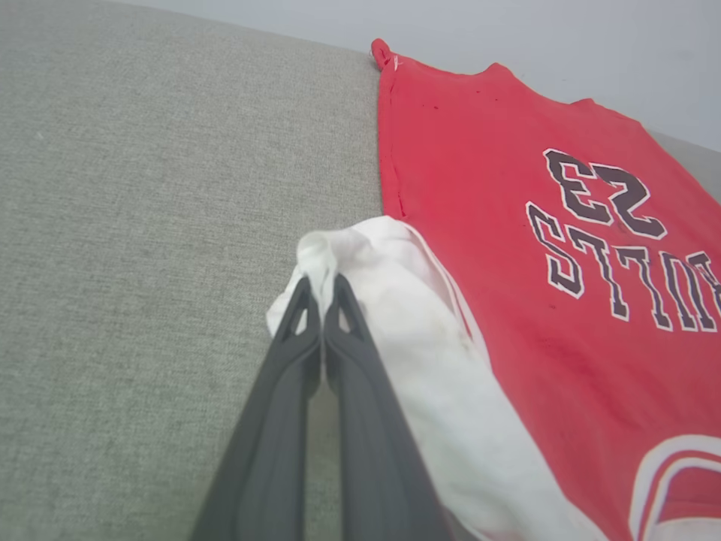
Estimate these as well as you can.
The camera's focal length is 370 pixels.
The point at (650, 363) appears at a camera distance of 21 centimeters.
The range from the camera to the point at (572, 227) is 26 centimeters.
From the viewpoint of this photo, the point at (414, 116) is 30 centimeters away.
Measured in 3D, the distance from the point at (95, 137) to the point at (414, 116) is 23 centimeters.
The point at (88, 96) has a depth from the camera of 22 centimeters.
